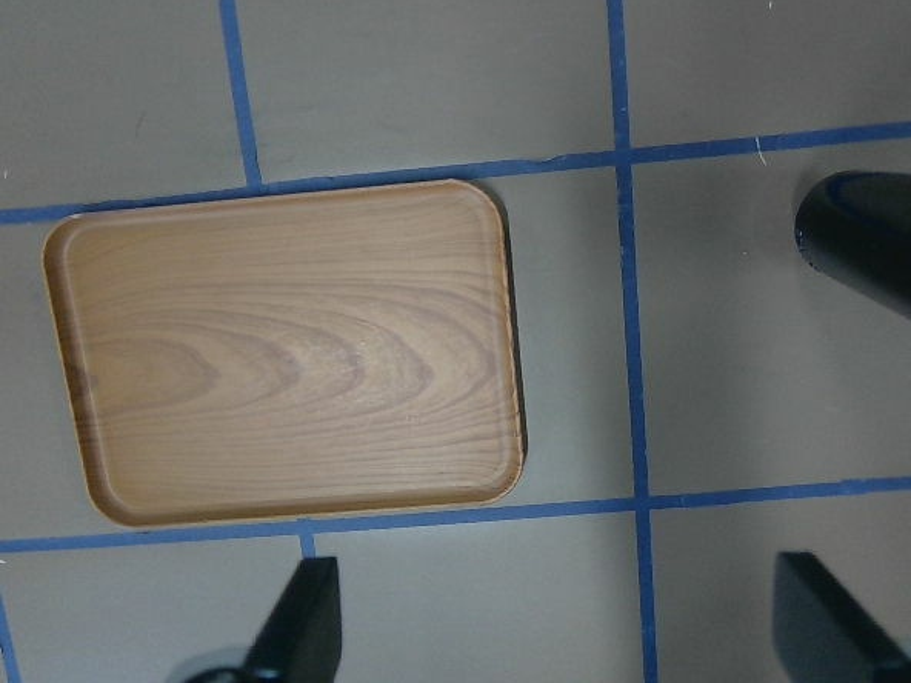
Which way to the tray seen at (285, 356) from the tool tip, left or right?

left

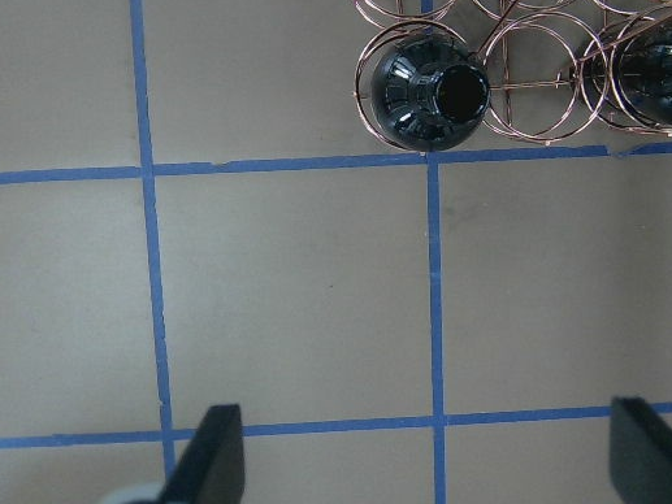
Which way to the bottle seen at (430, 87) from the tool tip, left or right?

right

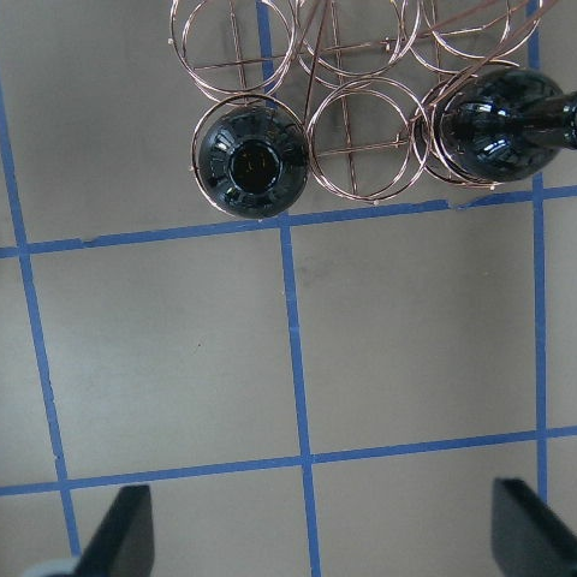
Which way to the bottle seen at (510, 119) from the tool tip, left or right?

right

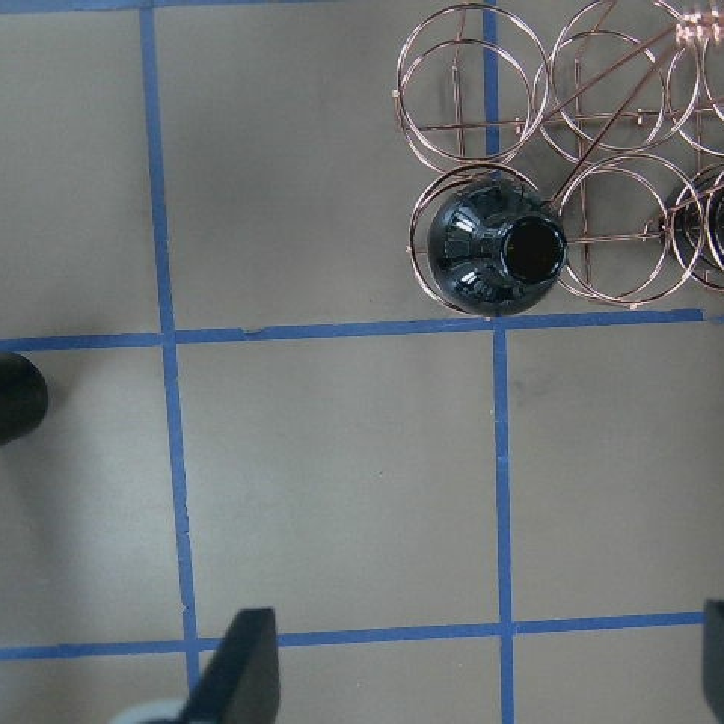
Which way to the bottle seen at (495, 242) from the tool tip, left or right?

right

